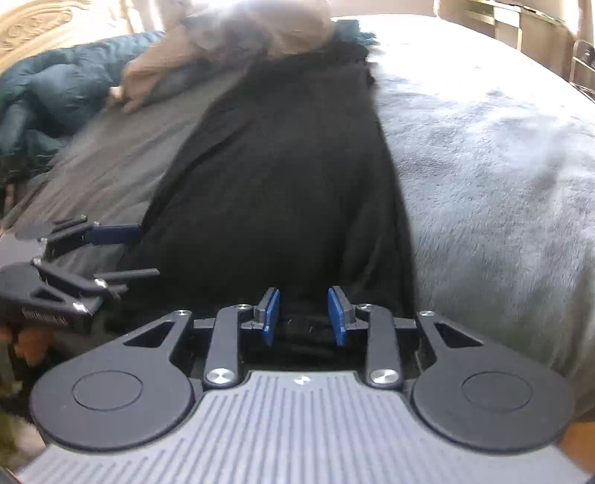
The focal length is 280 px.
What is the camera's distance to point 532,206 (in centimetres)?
12.8

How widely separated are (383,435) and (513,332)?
0.102m

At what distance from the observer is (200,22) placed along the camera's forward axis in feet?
1.616

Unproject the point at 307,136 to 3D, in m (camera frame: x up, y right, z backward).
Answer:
(0.078, 0.004, -0.213)

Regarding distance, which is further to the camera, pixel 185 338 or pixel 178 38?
pixel 178 38

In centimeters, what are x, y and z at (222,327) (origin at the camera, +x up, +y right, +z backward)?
(-2.9, -2.5, -8.0)

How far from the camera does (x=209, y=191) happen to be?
195 millimetres

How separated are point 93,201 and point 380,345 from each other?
329 millimetres

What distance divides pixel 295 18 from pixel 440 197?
57.2cm

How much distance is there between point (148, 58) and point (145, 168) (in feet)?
1.696

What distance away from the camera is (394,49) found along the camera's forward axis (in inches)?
19.39

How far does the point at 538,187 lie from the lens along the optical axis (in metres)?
0.136

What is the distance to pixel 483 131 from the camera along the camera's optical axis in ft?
0.624

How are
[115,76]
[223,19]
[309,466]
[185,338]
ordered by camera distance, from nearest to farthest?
1. [309,466]
2. [185,338]
3. [223,19]
4. [115,76]

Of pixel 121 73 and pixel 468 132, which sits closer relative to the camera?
pixel 468 132

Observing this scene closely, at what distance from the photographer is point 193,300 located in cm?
15.9

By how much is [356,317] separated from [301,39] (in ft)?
2.086

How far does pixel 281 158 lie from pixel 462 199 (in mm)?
128

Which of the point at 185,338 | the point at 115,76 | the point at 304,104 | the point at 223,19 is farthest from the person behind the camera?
the point at 115,76

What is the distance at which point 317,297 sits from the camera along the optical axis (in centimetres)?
14.4

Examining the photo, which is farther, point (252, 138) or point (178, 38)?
point (178, 38)

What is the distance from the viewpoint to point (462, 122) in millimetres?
207

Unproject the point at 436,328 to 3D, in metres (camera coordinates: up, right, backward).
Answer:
(-0.031, 0.044, -0.079)
